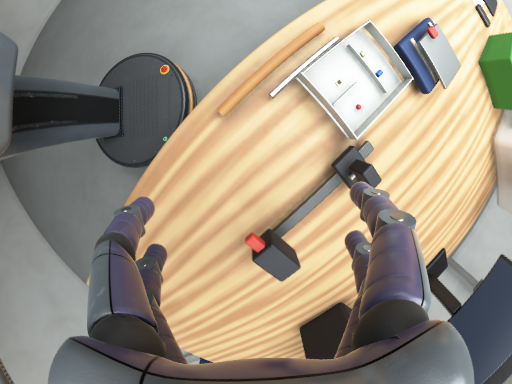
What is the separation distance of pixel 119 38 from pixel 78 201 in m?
1.292

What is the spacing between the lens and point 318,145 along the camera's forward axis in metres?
0.375

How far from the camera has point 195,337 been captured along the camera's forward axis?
1.875 feet

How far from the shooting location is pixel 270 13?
836mm

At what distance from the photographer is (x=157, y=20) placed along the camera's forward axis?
806mm

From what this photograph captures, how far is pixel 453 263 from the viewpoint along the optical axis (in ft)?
4.474

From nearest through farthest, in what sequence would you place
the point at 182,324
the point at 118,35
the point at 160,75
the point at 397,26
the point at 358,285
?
the point at 358,285, the point at 397,26, the point at 182,324, the point at 160,75, the point at 118,35

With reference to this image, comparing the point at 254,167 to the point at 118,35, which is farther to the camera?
the point at 118,35

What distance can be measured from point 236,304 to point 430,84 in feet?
2.554

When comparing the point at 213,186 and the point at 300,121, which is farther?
the point at 213,186

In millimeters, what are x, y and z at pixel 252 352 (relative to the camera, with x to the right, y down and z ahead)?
(-14, 648, 612)

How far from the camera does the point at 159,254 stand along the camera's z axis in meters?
0.143

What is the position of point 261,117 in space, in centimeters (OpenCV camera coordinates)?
(1.0, -14.2, 35.6)

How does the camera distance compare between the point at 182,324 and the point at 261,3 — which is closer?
the point at 182,324

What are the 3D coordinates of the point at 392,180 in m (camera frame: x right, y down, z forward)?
(0.335, -0.028, 0.403)

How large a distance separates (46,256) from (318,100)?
2.729 meters

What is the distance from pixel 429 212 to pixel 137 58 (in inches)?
52.68

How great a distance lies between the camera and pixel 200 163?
1.248 feet

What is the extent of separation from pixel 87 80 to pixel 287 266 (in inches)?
65.79

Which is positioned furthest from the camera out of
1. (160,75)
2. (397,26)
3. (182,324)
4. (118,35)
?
(118,35)

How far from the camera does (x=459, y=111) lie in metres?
0.339

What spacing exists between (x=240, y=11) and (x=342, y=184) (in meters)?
1.180

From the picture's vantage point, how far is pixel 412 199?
42.1cm
